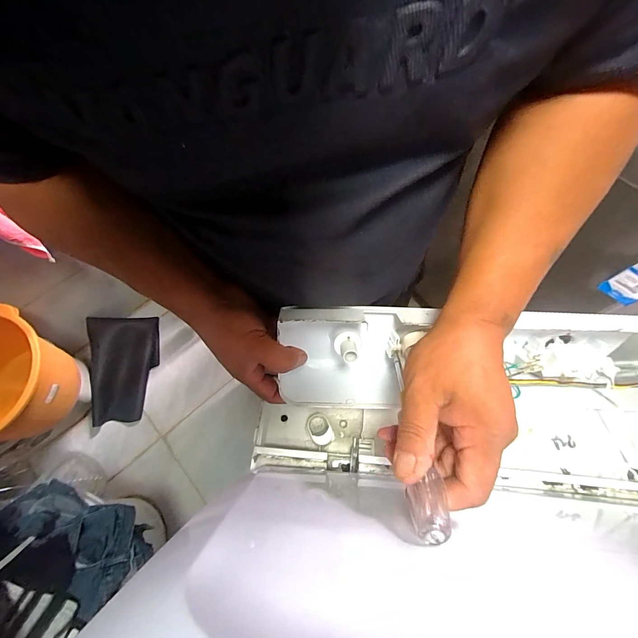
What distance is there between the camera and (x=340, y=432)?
1.363 feet

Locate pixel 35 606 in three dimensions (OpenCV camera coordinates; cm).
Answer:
(-42.4, 43.0, 51.3)

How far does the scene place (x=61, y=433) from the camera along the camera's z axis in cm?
107.8

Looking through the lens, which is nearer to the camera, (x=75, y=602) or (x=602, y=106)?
(x=602, y=106)

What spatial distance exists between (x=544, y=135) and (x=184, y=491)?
1.21m

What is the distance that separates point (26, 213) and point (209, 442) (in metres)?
0.99

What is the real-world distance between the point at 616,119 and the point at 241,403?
1156 mm

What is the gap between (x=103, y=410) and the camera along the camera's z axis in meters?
1.14

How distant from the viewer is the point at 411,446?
225 millimetres

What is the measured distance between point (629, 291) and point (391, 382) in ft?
1.91

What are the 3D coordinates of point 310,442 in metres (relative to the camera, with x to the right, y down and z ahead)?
(-0.011, 0.148, 0.412)

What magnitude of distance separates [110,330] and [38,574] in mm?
803

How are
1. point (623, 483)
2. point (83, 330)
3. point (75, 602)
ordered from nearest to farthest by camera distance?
1. point (623, 483)
2. point (75, 602)
3. point (83, 330)

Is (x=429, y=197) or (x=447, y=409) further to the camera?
(x=429, y=197)

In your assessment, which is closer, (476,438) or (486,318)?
(476,438)

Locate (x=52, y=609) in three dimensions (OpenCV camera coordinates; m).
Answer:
(-0.411, 0.448, 0.528)

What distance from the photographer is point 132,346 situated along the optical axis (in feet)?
4.03

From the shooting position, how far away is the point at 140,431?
114.9cm

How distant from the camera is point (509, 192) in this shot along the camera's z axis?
0.25m

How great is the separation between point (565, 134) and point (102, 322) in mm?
1320

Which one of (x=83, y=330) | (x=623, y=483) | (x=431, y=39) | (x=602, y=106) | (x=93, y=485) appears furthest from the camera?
(x=83, y=330)

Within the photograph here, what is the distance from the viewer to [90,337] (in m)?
1.15

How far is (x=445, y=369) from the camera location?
0.760ft
